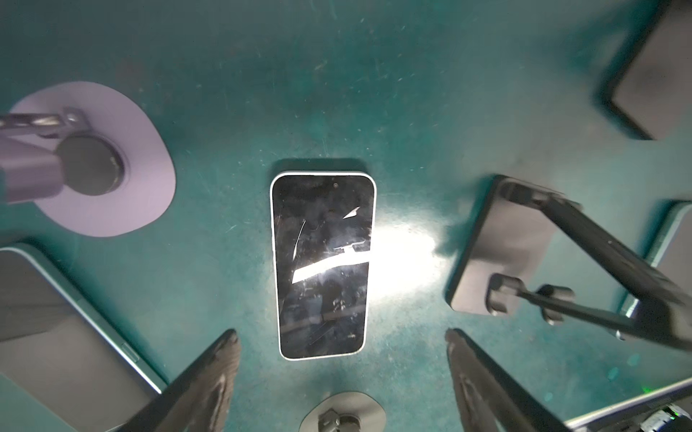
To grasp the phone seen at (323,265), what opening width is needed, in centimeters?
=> Approximately 7.1 centimeters.
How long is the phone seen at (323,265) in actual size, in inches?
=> Approximately 5.9 inches.
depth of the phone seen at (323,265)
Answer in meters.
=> Approximately 0.184 meters.
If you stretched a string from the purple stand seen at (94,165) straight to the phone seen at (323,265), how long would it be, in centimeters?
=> Approximately 15.1 centimeters.
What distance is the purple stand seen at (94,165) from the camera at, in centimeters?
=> Approximately 14.1 centimeters.
